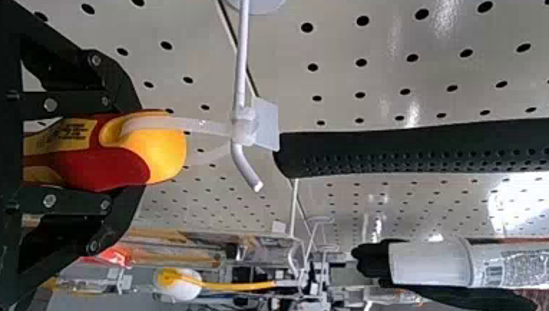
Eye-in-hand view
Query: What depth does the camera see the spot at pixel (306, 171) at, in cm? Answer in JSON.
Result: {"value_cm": 13.5}
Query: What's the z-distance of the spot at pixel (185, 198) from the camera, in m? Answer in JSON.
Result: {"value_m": 0.402}
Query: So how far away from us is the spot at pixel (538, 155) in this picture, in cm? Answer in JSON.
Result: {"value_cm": 10.4}
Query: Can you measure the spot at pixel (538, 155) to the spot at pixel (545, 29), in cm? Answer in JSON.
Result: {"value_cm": 9.7}
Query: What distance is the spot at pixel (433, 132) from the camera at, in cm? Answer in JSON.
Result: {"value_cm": 11.5}
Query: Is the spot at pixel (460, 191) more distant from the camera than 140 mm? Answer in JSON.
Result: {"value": true}
